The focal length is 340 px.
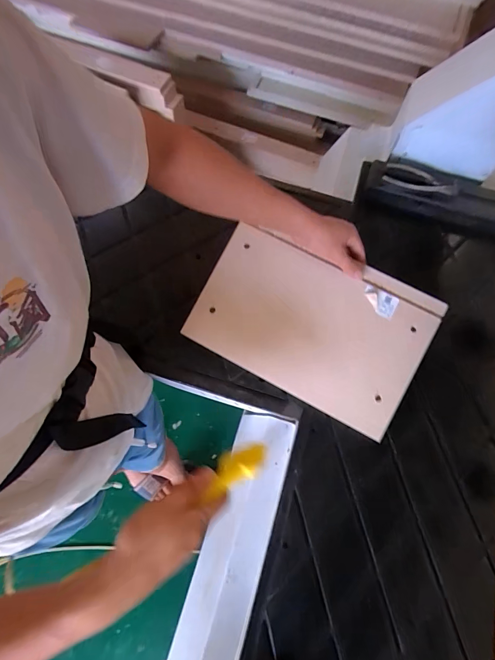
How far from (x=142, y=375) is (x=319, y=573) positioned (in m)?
0.44

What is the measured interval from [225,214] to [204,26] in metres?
1.19

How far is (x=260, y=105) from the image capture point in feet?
4.82

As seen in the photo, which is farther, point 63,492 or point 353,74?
point 353,74

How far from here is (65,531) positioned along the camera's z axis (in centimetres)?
57.7

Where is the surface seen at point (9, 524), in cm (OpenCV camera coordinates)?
(-27.0, 22.1, 38.3)

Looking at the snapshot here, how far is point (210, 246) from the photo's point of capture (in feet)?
2.24

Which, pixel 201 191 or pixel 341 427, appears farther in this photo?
pixel 341 427

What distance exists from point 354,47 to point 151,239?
1.11 metres

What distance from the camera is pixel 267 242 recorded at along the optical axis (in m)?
0.61

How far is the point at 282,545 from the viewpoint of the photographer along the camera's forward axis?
1.726 feet

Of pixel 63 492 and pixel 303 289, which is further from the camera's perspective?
pixel 303 289

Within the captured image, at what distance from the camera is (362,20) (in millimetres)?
1097

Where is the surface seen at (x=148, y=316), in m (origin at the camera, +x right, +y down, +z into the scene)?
(-0.187, -0.025, 0.637)

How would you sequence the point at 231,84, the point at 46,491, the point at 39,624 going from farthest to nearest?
the point at 231,84 > the point at 46,491 > the point at 39,624

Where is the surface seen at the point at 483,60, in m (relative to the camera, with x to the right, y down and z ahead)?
(0.471, -0.536, 0.673)

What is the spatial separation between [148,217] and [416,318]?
55.6 cm

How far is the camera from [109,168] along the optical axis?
0.33 metres

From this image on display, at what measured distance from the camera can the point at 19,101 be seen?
232mm

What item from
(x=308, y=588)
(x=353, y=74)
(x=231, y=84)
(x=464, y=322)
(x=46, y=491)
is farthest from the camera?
(x=231, y=84)

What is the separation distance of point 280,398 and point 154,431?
28.0cm

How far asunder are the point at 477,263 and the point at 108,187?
0.74 metres

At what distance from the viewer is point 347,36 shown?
1.17 metres
